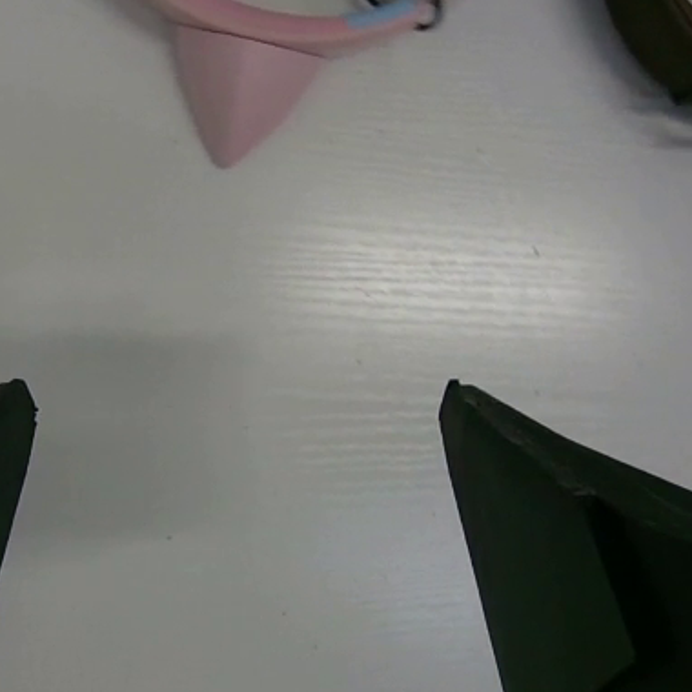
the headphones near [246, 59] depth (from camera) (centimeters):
23.5
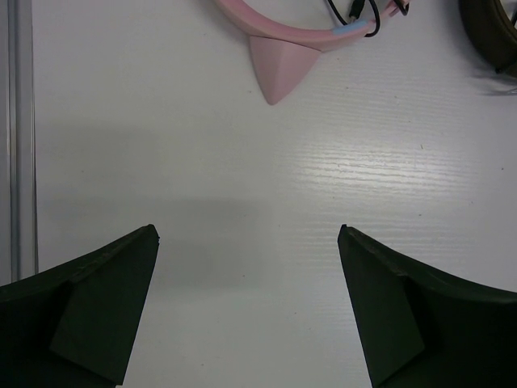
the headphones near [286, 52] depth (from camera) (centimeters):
21.9
